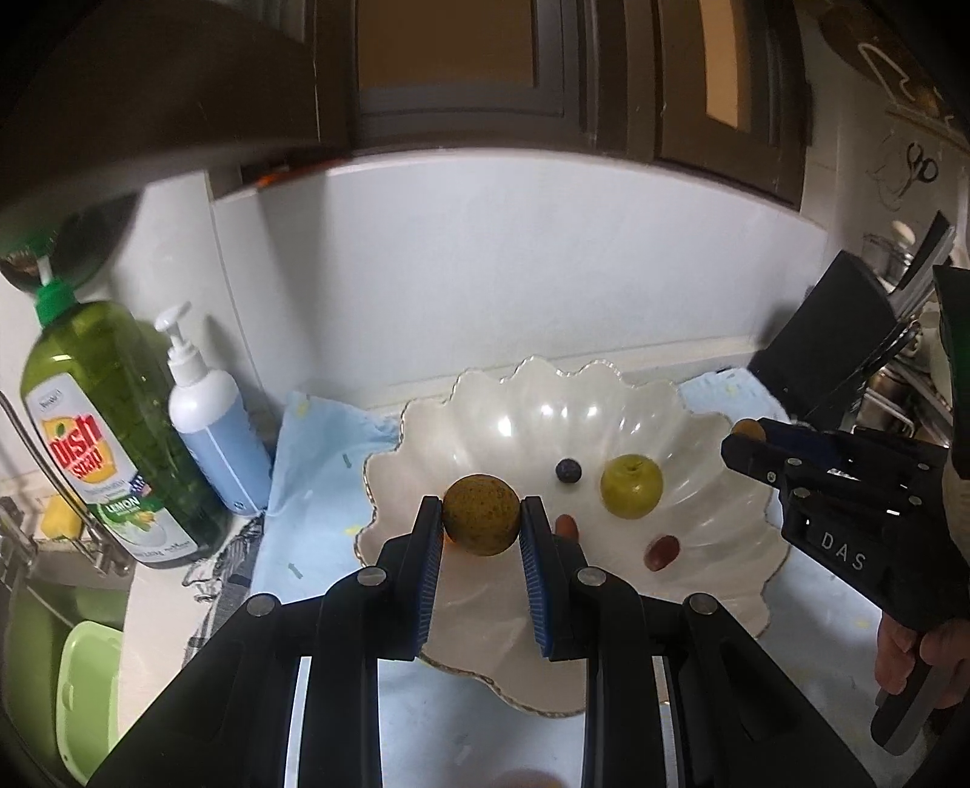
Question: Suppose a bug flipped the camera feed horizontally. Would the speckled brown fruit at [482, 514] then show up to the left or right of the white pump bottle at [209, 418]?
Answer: Left.

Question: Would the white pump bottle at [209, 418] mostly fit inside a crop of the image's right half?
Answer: No.

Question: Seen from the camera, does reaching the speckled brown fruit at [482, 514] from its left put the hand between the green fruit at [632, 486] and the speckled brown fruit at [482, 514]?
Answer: No.

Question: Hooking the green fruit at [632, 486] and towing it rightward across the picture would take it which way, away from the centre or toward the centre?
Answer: Away from the centre.

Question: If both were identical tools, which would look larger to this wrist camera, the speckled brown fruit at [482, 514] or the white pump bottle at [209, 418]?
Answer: The speckled brown fruit.

